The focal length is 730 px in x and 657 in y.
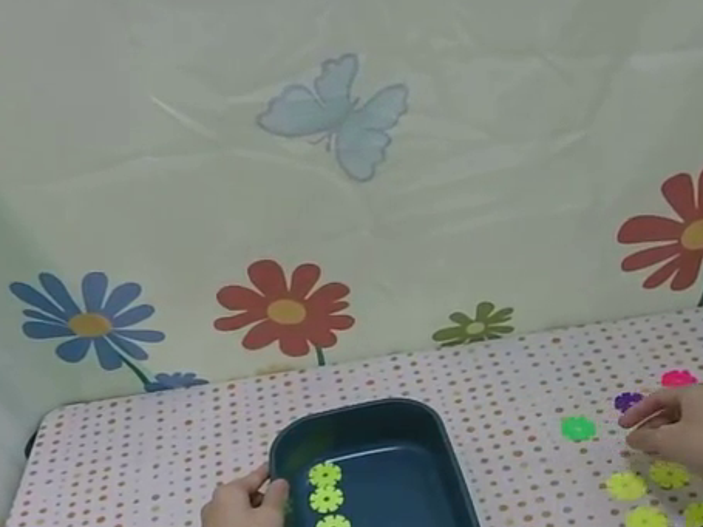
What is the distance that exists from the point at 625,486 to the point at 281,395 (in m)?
0.39

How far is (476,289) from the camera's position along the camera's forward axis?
794 mm

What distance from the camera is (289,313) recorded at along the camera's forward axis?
798mm

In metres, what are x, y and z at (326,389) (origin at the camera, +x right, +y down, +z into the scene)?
(-0.029, 0.159, 0.826)

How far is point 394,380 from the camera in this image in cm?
81.1

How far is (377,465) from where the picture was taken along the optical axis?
2.315 ft

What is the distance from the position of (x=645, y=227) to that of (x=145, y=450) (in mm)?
589

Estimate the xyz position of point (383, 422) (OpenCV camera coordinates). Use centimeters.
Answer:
(3.3, 18.3, 74.8)

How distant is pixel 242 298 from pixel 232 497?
270mm

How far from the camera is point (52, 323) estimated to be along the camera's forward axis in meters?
0.79

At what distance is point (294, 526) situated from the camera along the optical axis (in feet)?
2.11

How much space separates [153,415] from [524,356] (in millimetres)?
436

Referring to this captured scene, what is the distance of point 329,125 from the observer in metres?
0.65

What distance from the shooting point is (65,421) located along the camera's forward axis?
0.86 m

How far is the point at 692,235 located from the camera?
2.473ft

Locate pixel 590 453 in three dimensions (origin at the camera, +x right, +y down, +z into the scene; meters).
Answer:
(0.227, 0.198, 0.675)
